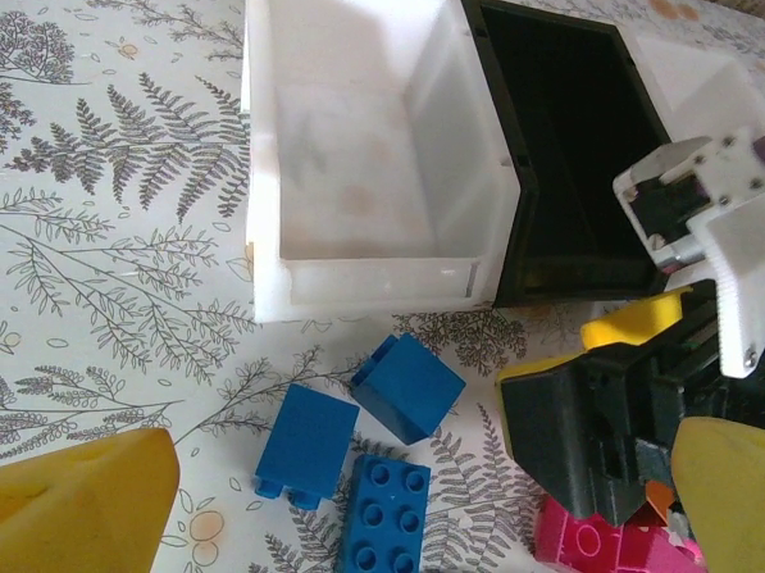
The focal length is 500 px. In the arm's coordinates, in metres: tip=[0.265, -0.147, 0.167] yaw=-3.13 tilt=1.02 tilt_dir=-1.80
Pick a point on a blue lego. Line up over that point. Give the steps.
Blue lego: at (305, 450)
Going straight down, the gripper lands at: (311, 503)
Gap right in the picture ≈ -0.006 m
Gap up in the picture ≈ 0.019 m
Picture right, in the arm's axes = (cos(yaw), sin(yaw)) = (cos(-3.13), sin(-3.13)) = (-1.000, -0.012)
Picture up, in the arm's axes = (-sin(yaw), cos(yaw)) = (0.012, -1.000)
Move = gap right × picture right + gap up × picture up = -0.006 × (-1.000, -0.012) + 0.019 × (0.012, -1.000) = (0.006, -0.019) m
Target = tip + move = (0.265, -0.147) + (0.006, -0.019) = (0.271, -0.166) m
Distance to move = √(0.006² + (-0.019)²) = 0.01992 m
Lined up before moving (within 0.02 m)? 0.01992 < 0.02, so yes
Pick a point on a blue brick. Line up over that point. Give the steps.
Blue brick: at (382, 533)
Going straight down, the gripper lands at: (311, 503)
Gap right in the picture ≈ 0.031 m
Gap up in the picture ≈ -0.010 m
Picture right, in the arm's axes = (cos(yaw), sin(yaw)) = (cos(-3.13), sin(-3.13)) = (-1.000, -0.012)
Picture up, in the arm's axes = (-sin(yaw), cos(yaw)) = (0.012, -1.000)
Move = gap right × picture right + gap up × picture up = 0.031 × (-1.000, -0.012) + (-0.010) × (0.012, -1.000) = (-0.031, 0.010) m
Target = tip + move = (0.265, -0.147) + (-0.031, 0.010) = (0.234, -0.137) m
Distance to move = √((-0.031)² + 0.010²) = 0.033 m
Lined up before moving (within 0.02 m)? 0.033 ≥ 0.02, so no
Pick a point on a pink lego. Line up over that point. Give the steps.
Pink lego: at (587, 546)
Going straight down, the gripper lands at: (311, 503)
Gap right in the picture ≈ 0.131 m
Gap up in the picture ≈ -0.016 m
Picture right, in the arm's axes = (cos(yaw), sin(yaw)) = (cos(-3.13), sin(-3.13)) = (-1.000, -0.012)
Picture up, in the arm's axes = (-sin(yaw), cos(yaw)) = (0.012, -1.000)
Move = gap right × picture right + gap up × picture up = 0.131 × (-1.000, -0.012) + (-0.016) × (0.012, -1.000) = (-0.131, 0.014) m
Target = tip + move = (0.265, -0.147) + (-0.131, 0.014) = (0.134, -0.133) m
Distance to move = √((-0.131)² + 0.014²) = 0.132 m
Lined up before moving (within 0.02 m)? 0.132 ≥ 0.02, so no
